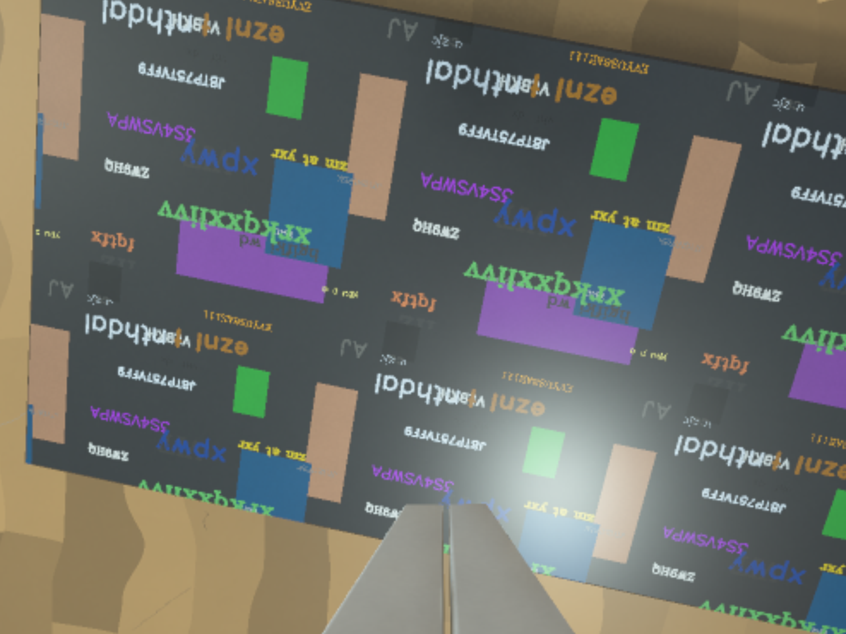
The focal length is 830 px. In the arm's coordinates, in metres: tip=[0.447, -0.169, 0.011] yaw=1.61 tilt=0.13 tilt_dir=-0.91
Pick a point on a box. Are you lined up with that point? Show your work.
Box: at (500, 288)
Where the gripper would land: (488, 330)
Error right in the image ≈ 0.003 m
Error up in the image ≈ 0.010 m
Image right, in the arm's axes = (cos(yaw), sin(yaw)) = (cos(1.61), sin(1.61)) = (-0.039, 0.999)
Image up, in the arm's axes = (-sin(yaw), cos(yaw)) = (-0.999, -0.039)
Move = error right * image right + error up * image up = 0.003 * (-0.039, 0.999) + 0.010 * (-0.999, -0.039) = (-0.010, 0.003) m
Goal = tip + move = (0.447, -0.169) + (-0.010, 0.003) = (0.437, -0.166) m
Length of the move = sqrt((-0.010)^2 + 0.003^2) = 0.010 m
Lined up (within 0.02 m)? 0.010 < 0.02, so yes
